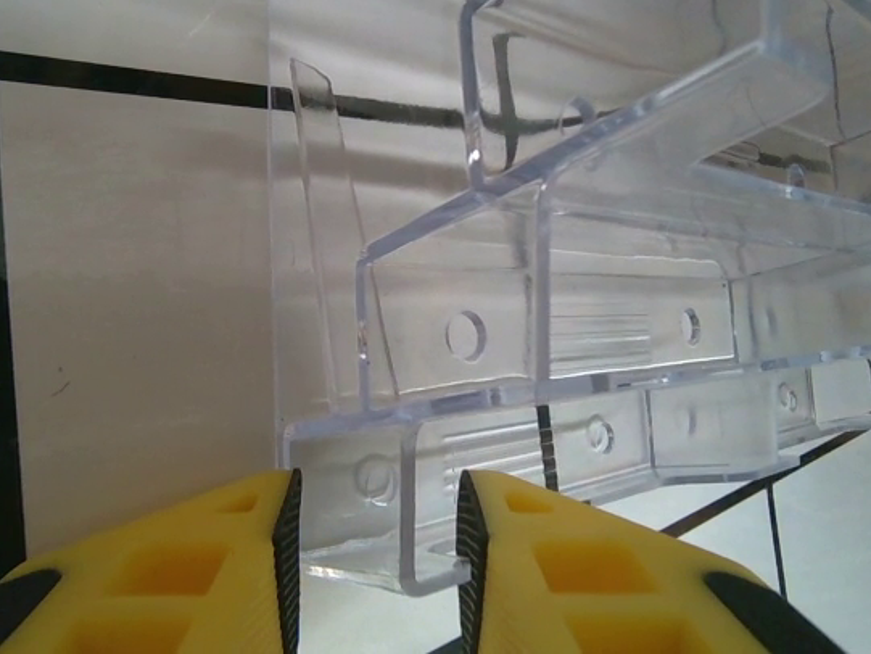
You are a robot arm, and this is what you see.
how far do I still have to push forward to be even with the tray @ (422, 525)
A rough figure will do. 1 cm forward.
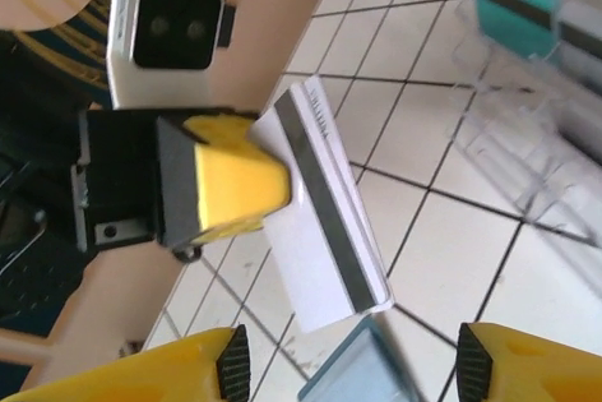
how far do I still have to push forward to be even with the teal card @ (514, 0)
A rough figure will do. 24 cm forward.
